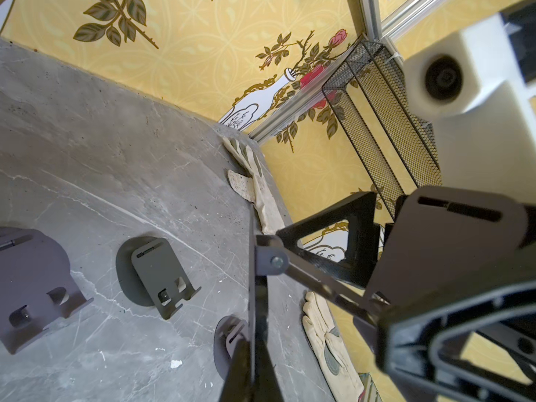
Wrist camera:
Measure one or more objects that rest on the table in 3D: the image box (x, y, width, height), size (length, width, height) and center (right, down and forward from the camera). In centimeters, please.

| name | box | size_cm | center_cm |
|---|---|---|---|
| dark gray phone stand | [131, 238, 70, 81] | [8.2, 4.9, 1.9] | [-13.3, 8.9, 28.9] |

